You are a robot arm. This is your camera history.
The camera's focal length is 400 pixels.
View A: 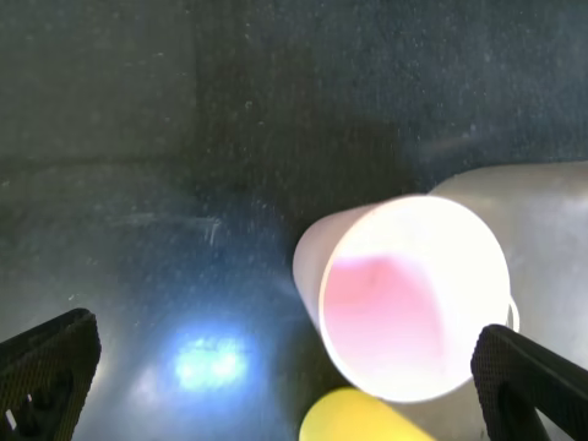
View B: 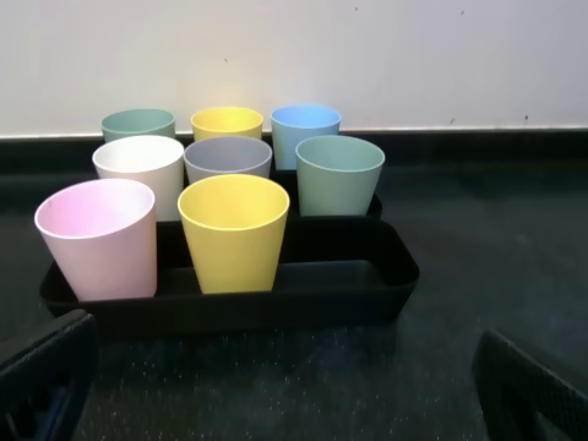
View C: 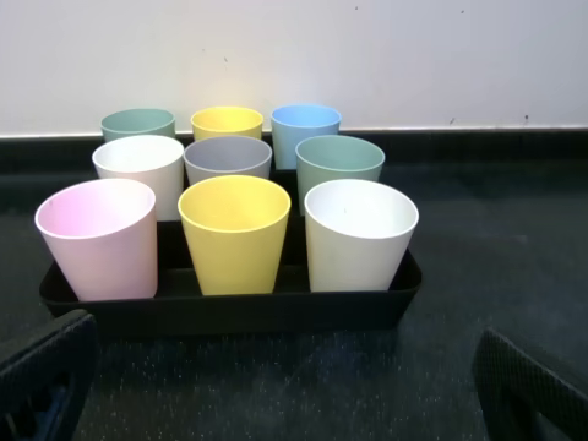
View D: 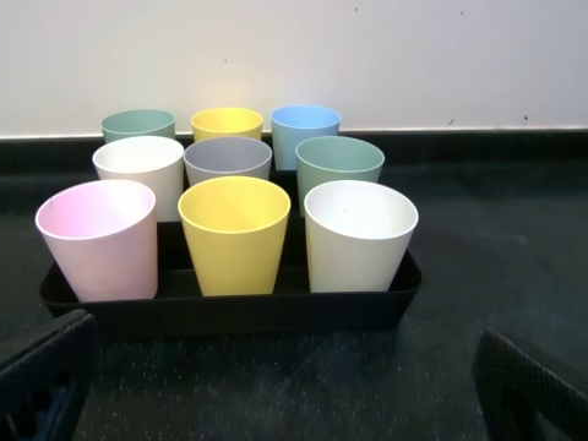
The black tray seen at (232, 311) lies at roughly 263mm from the camera.
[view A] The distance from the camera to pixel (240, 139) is 207mm.
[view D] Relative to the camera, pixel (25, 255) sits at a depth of 344mm.
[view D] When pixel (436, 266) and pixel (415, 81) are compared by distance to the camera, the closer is pixel (436, 266).
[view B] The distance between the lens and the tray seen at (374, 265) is 341mm.
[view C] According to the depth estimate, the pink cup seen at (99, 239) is 228mm from the camera.
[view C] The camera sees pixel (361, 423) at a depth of 230mm.
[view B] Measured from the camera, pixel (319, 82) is 452mm away.
